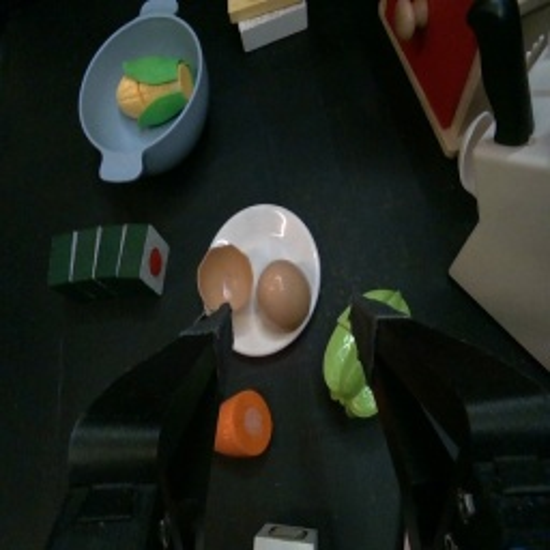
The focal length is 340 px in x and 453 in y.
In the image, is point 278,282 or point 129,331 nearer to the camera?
point 278,282

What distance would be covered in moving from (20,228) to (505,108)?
43.6 cm

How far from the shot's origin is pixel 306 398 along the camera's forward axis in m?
0.264

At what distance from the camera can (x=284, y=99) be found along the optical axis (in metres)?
0.348

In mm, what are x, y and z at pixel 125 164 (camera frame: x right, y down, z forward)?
(-129, -70, 287)

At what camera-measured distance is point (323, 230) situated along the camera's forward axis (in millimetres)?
301

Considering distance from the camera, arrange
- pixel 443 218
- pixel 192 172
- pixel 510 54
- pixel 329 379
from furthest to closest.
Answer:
pixel 192 172, pixel 443 218, pixel 329 379, pixel 510 54

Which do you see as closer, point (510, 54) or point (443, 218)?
point (510, 54)

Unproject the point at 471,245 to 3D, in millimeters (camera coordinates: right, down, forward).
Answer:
(133, -14, 229)

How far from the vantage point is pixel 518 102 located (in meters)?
0.155

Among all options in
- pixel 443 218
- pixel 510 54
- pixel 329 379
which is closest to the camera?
pixel 510 54

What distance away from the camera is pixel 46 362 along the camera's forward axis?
310mm

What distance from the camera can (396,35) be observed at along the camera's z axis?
0.326m

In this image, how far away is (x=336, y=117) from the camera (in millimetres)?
331

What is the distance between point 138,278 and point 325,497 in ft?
0.631

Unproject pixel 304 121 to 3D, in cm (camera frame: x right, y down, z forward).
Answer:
(2.7, -11.4, 33.6)

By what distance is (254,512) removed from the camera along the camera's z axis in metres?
0.247

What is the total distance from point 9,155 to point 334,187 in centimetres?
38.0

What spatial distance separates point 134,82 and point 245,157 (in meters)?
0.121

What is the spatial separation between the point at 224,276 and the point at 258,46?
0.704 feet

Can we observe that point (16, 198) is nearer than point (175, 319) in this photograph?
No

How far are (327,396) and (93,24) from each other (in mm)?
456

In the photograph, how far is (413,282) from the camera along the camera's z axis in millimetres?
275
